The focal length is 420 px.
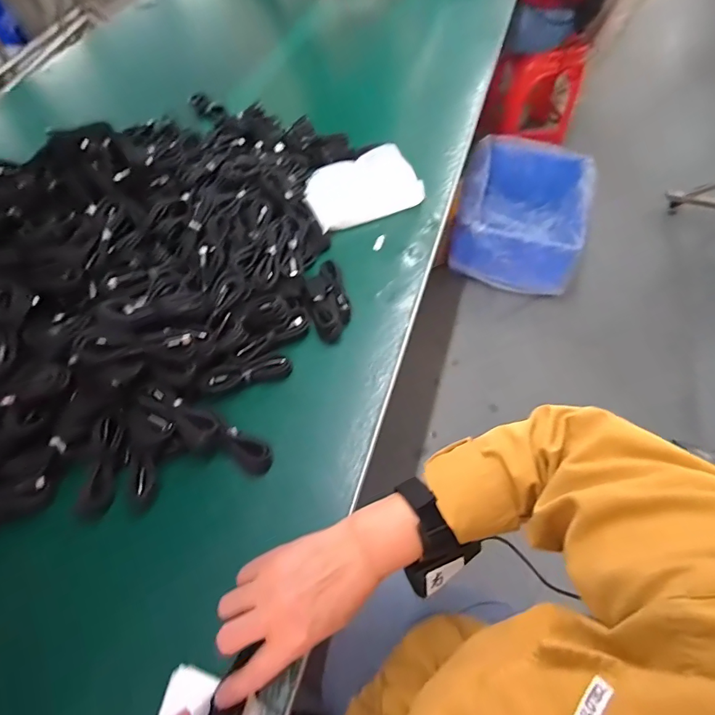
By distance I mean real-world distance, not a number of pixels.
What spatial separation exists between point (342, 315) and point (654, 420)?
131.2cm

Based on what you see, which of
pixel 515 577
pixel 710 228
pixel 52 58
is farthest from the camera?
pixel 52 58

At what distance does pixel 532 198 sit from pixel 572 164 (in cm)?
18.2

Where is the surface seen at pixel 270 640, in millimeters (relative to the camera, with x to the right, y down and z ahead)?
(-64, 210, 311)

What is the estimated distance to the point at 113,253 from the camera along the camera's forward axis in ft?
1.75

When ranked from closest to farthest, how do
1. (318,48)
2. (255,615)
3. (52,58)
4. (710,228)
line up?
(255,615)
(318,48)
(710,228)
(52,58)

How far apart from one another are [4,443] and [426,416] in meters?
1.01

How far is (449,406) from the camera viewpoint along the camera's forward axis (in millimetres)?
1300

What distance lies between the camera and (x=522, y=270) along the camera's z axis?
4.790 feet

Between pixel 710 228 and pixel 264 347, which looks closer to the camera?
pixel 264 347

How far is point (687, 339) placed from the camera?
143.6 centimetres

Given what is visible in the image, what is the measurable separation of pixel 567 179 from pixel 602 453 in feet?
5.46

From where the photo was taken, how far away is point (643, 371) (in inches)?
56.97

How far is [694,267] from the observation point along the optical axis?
60.23 inches

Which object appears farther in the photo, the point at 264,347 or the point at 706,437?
the point at 706,437

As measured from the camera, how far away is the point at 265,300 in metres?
0.55

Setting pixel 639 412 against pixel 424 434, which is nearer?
pixel 424 434

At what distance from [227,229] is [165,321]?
0.589 feet

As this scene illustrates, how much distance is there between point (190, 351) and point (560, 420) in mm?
384

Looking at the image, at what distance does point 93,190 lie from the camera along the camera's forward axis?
1.772 feet

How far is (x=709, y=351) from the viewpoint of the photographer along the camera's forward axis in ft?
4.59

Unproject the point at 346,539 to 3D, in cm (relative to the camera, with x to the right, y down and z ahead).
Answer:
(-0.9, 14.7, 33.9)

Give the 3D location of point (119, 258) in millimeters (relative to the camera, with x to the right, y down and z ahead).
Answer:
(-305, -127, 536)
